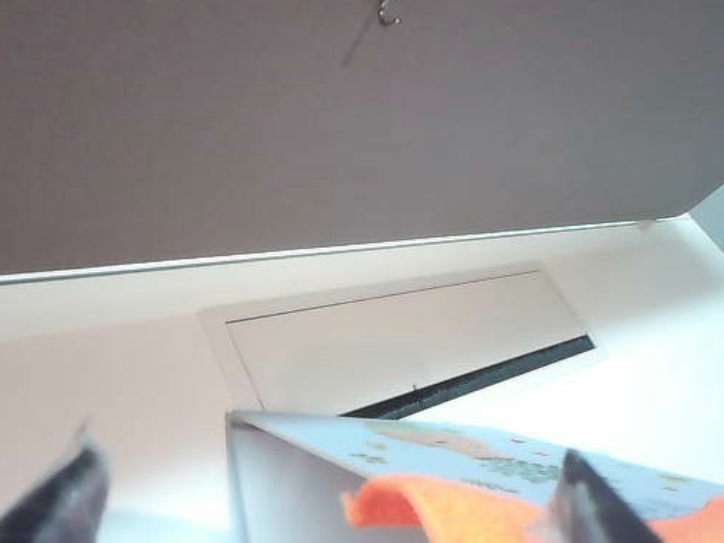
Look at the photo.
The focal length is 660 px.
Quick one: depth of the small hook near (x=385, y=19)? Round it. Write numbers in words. thirty-one centimetres
